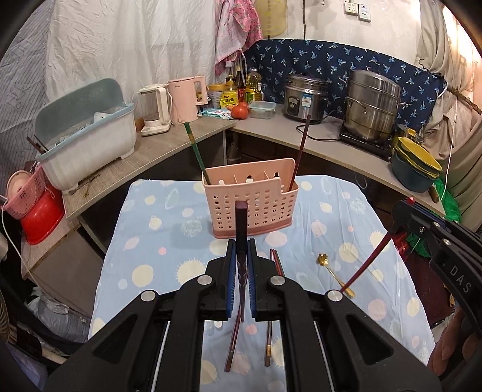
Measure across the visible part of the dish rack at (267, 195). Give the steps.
Real size ≈ 17.8 cm
Opposite edges: (208, 204), (297, 192)
Size in the image = √((297 − 208)² + (204 − 192)²) = 90 px
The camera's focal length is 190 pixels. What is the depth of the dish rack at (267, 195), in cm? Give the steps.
Depth = focal length × real size ÷ size in the image = 190 × 17.8 ÷ 90 = 37.6 cm
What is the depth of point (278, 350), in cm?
21.8
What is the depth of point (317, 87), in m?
0.80
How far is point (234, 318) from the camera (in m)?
0.27
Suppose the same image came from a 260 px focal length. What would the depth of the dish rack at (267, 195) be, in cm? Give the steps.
Depth = focal length × real size ÷ size in the image = 260 × 17.8 ÷ 90 = 51.4 cm
